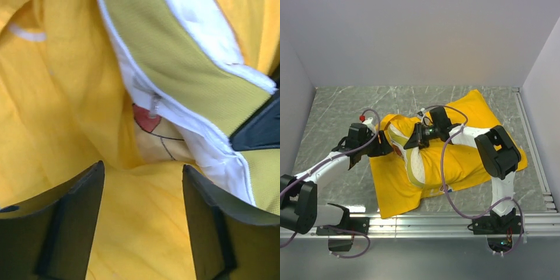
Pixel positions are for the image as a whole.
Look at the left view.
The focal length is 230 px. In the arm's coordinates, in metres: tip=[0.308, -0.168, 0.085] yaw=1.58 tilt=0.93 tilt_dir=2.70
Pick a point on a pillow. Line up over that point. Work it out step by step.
Pillow: at (199, 76)
Where the gripper would land: (111, 156)
Error right in the image ≈ 0.022 m
Error up in the image ≈ 0.057 m
Image right, in the arm's axes = (cos(yaw), sin(yaw)) = (cos(1.58), sin(1.58)) = (-0.009, 1.000)
Image up, in the arm's axes = (-sin(yaw), cos(yaw)) = (-1.000, -0.009)
Move = error right * image right + error up * image up = 0.022 * (-0.009, 1.000) + 0.057 * (-1.000, -0.009) = (-0.057, 0.021) m
New position = tip + move = (0.308, -0.168) + (-0.057, 0.021) = (0.251, -0.147) m
Length of the move = sqrt((-0.057)^2 + 0.021^2) = 0.061 m
Lined up to begin with (within 0.02 m)? 0.061 >= 0.02, so no
